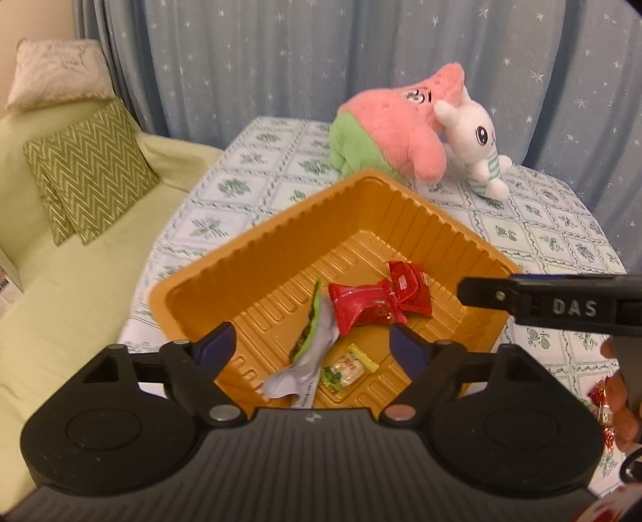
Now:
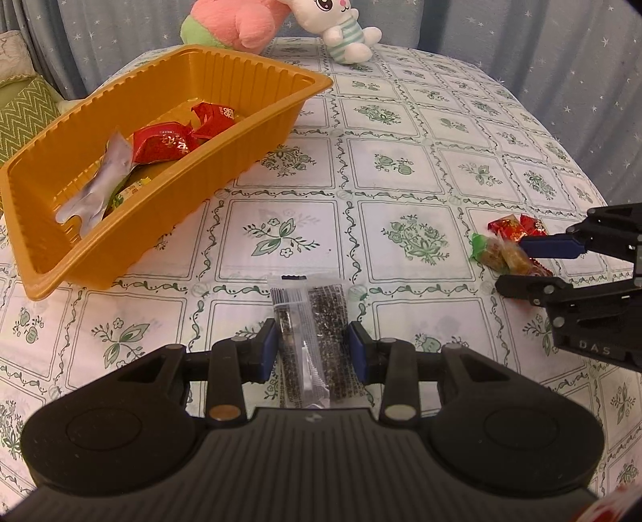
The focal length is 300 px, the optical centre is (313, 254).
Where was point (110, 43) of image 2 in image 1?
[202, 84]
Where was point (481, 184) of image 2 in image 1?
[586, 349]
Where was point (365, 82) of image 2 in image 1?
[504, 227]
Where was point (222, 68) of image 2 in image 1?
[413, 218]
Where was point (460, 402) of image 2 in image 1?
on the gripper
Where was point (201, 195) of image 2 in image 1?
hidden
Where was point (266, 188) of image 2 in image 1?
hidden
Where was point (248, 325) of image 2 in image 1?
hidden
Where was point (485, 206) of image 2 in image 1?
[588, 371]
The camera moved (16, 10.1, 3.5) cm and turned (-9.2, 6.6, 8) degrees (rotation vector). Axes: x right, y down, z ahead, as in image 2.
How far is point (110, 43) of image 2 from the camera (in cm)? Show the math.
Same point in image 1: (202, 84)
Lens distortion: too large to triangulate
Depth by eye ≈ 66.0 cm
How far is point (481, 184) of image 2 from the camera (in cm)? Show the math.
Same point in image 1: (586, 349)
Lens distortion: too large to triangulate
Depth by eye ≈ 26.2 cm
